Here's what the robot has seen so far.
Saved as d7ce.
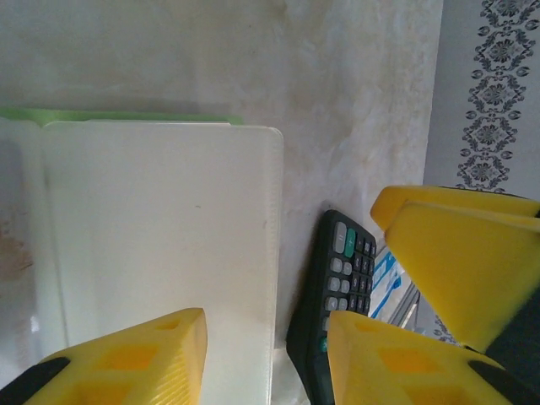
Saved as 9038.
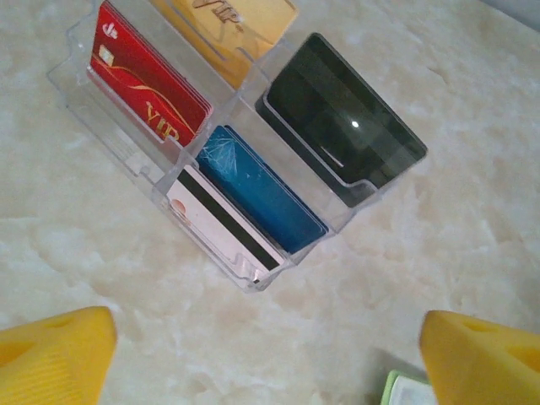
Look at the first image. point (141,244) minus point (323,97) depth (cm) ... -9.6
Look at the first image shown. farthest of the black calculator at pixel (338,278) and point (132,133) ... black calculator at pixel (338,278)
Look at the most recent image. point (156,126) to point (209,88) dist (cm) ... 7.3
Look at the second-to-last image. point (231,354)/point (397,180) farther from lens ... point (397,180)
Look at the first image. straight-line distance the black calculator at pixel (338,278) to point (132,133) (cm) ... 18.2
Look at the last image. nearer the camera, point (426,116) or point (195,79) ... point (195,79)
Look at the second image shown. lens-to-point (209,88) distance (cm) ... 26.6
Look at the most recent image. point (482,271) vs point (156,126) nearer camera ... point (156,126)
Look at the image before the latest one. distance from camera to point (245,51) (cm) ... 15.9
